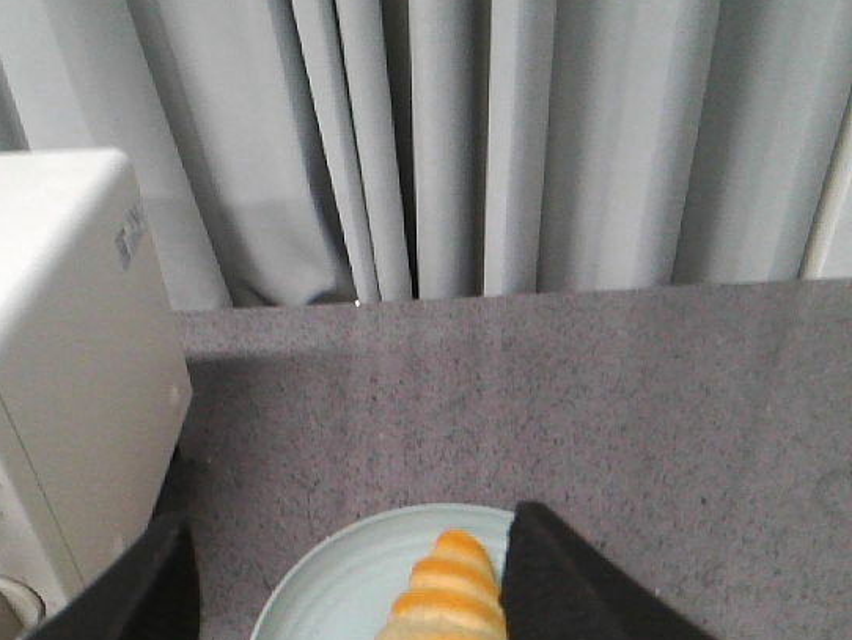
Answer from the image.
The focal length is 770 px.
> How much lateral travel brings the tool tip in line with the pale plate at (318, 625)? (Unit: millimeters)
17 left
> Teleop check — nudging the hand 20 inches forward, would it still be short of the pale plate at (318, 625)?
no
